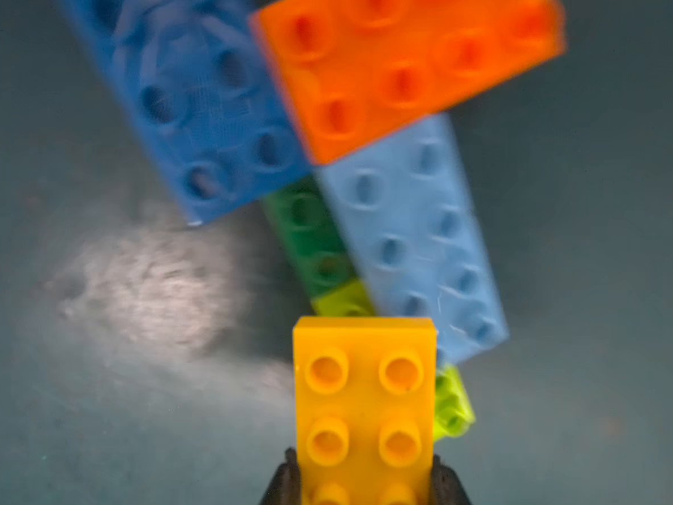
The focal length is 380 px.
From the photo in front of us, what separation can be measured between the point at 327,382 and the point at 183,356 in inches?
2.43

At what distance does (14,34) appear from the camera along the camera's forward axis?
0.100 meters

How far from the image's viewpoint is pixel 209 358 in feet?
0.405

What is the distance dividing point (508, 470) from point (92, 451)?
0.503ft

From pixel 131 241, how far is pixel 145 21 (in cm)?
5.4

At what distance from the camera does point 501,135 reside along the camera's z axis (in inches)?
4.48

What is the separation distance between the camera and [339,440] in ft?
0.271

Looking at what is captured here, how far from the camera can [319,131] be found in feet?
0.290

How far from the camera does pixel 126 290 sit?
116 mm

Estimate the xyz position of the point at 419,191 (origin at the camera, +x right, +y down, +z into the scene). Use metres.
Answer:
(0.021, -0.014, 0.096)

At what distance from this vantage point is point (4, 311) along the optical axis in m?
0.115

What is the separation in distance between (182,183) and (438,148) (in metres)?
0.061

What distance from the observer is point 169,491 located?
0.134 m

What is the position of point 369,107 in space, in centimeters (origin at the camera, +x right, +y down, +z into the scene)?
(0.8, -3.1, 8.9)

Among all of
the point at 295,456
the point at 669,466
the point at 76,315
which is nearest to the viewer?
the point at 295,456

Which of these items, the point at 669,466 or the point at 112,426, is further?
the point at 669,466

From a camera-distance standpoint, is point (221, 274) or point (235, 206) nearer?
point (235, 206)

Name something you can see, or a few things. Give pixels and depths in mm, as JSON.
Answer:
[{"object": "yellow studded plastic brick", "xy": [365, 416], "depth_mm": 82}]
